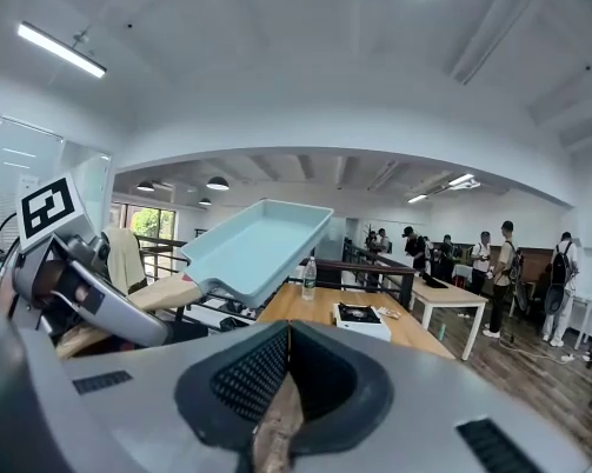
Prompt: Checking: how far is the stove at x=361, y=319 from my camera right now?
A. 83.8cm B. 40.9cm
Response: A

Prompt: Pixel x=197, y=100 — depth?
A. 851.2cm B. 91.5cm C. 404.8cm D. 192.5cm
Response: D

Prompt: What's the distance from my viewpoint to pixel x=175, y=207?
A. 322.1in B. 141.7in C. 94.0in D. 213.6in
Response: D

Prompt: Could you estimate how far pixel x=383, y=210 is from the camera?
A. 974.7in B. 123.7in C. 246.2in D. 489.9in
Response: C

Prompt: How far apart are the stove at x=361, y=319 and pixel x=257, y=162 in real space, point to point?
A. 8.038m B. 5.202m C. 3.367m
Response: B

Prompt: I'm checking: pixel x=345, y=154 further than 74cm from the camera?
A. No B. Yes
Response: B

